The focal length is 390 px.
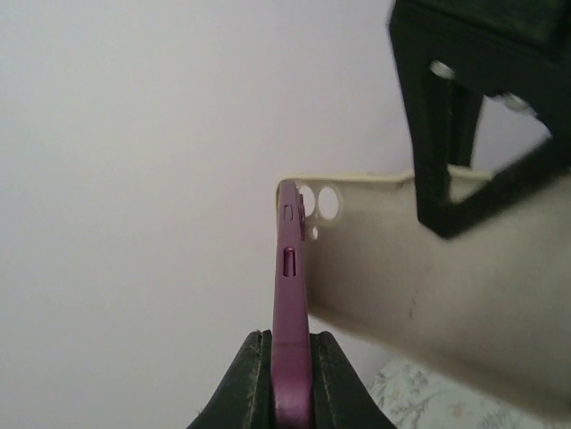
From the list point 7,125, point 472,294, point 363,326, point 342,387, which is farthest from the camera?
point 7,125

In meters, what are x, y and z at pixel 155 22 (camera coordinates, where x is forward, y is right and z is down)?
(0.381, -0.129, -0.190)

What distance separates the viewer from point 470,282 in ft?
0.457

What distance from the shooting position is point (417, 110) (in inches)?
4.70

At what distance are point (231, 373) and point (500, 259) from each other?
0.103m

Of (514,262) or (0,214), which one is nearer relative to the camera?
(514,262)

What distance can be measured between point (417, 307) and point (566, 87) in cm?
10.4

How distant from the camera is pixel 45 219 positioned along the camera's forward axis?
0.416 metres

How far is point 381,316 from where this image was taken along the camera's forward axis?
16.7 centimetres

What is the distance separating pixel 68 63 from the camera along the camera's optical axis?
383mm

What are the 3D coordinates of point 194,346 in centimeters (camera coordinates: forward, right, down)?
(46.9, -11.1, 16.0)

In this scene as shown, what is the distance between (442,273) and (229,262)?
0.326 meters

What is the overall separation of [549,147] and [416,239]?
7.1 centimetres

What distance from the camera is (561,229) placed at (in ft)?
0.373

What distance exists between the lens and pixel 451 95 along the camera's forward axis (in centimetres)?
11.9

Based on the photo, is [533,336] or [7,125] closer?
[533,336]

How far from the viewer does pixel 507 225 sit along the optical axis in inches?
4.98

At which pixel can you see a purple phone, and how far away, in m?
(289, 268), 0.112 m
